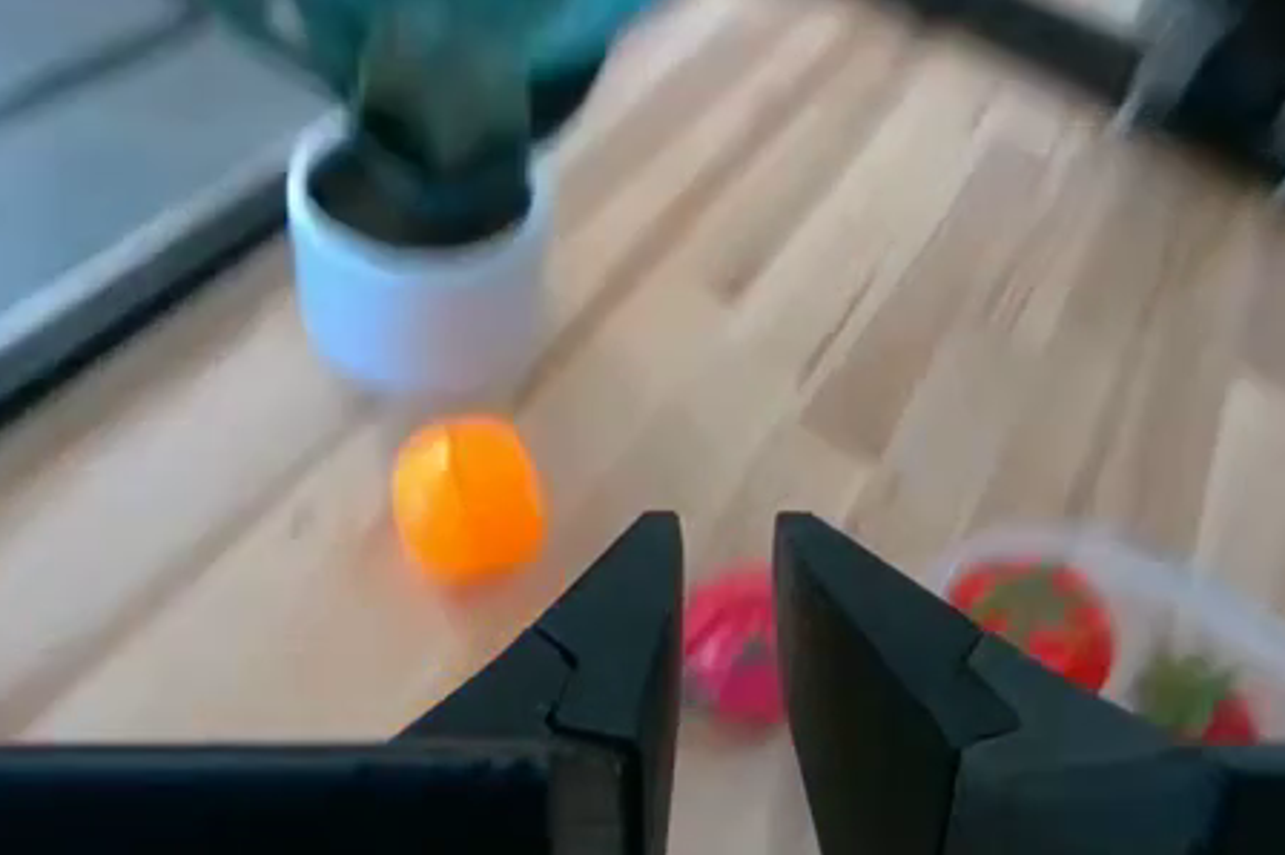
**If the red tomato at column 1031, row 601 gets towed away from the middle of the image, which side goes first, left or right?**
Right

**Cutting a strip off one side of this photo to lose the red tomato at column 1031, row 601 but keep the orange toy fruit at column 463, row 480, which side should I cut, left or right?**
Right

